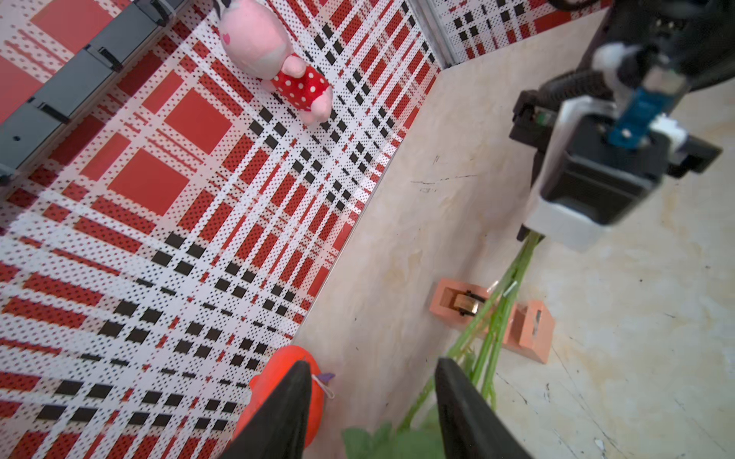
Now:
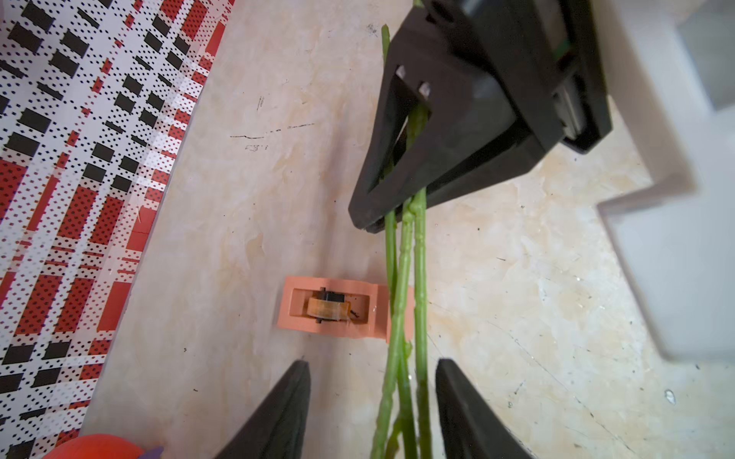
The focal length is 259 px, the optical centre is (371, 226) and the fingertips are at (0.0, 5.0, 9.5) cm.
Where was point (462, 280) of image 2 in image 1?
[612, 325]
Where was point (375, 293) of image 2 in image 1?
[513, 308]
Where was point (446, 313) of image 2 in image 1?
[587, 352]
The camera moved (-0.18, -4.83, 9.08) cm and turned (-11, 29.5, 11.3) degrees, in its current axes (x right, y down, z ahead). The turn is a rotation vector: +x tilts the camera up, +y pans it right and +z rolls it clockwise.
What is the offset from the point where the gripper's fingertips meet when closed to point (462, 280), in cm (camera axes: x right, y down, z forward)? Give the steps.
Same point in image 1: (612, 325)
Lens distortion: small
Without the rotation = (612, 325) rotated by (11, -29.5, -11.3) degrees = (435, 229)
Shift in y = 229 - 280 = -51 px
Pixels from centre = 229 - 226 = 3 px
Depth = (focal length × move down - pixels from centre × move ahead) / shift = (259 × (-4.83) - 3 × 9.08) / (-51) = (-1250.97 - 27.24) / (-51) = -1278.21 / (-51) = 25.1 cm
Right of the camera ≈ 8.8 cm
Down from the camera ≈ 4.8 cm
Offset = (right, down, depth) - fingertips = (8.8, 4.8, 25.1) - (0.0, 5.0, 9.5) = (8.8, -0.2, 15.6) cm
Would closing now pinch that exact spot? no
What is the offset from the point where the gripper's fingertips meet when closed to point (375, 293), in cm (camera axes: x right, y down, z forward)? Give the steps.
Same point in image 1: (513, 308)
Lens distortion: small
Without the rotation = (513, 308) rotated by (11, -29.5, -11.3) degrees = (372, 236)
Shift in y = 236 - 293 = -57 px
Pixels from centre = 236 - 226 = 10 px
Depth = (focal length × move down - pixels from centre × move ahead) / shift = (259 × (-4.83) - 10 × 9.08) / (-57) = (-1250.97 - 90.8) / (-57) = -1341.77 / (-57) = 23.5 cm
Right of the camera ≈ 0.4 cm
Down from the camera ≈ 5.7 cm
Offset = (right, down, depth) - fingertips = (0.4, 5.7, 23.5) - (0.0, 5.0, 9.5) = (0.4, 0.7, 14.0) cm
Would closing now pinch that exact spot? no
